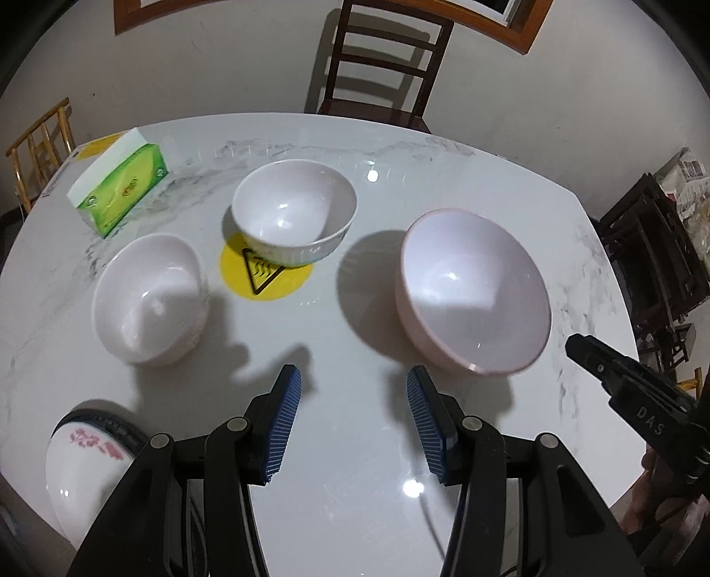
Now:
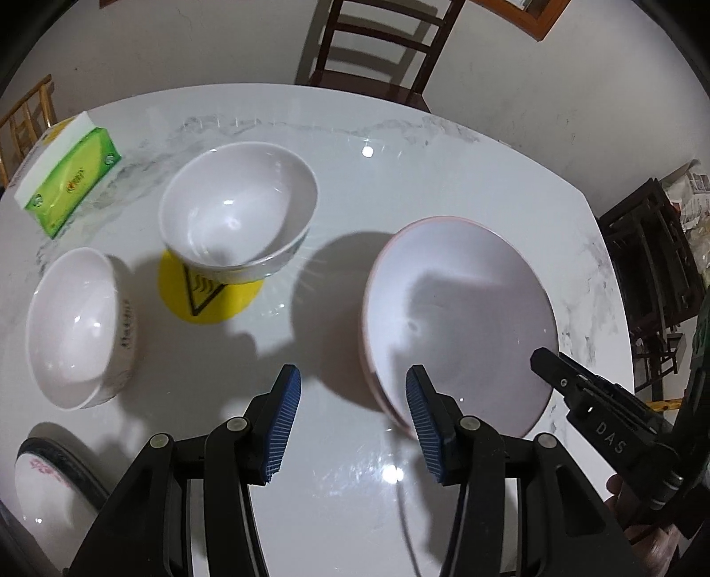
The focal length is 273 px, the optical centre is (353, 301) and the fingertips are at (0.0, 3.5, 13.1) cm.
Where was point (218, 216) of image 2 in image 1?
[274, 217]
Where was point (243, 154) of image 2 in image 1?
[294, 168]
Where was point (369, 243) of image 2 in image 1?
[393, 239]
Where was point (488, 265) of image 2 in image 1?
[490, 249]
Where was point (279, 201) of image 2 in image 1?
[322, 206]
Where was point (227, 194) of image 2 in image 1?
[281, 199]
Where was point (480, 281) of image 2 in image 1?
[486, 263]
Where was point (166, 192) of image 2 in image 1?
[237, 194]
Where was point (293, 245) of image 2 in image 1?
[342, 231]
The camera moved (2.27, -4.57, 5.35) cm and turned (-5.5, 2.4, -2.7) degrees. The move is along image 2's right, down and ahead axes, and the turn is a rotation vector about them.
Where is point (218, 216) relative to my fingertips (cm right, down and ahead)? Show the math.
Match in image 1: (274, 217)
Lens distortion: too large to triangulate
Depth ≈ 20.6 cm
Right of the camera ≈ -11.6 cm
Down from the camera ≈ -7.3 cm
Offset = (right, down, depth) − fingertips = (-11.6, -7.3, 20.6) − (0.0, 3.5, 13.1) = (-11.6, -10.8, 7.5) cm
If I closed now, would that point be between the fingertips? no
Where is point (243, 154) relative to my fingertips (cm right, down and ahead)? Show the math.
Match in image 1: (294, 168)
Lens distortion: too large to triangulate
Depth ≈ 18.2 cm
Right of the camera ≈ -8.7 cm
Down from the camera ≈ -11.7 cm
Offset = (right, down, depth) − fingertips = (-8.7, -11.7, 18.2) − (0.0, 3.5, 13.1) = (-8.7, -15.2, 5.1) cm
If I closed now, would that point be between the fingertips? no
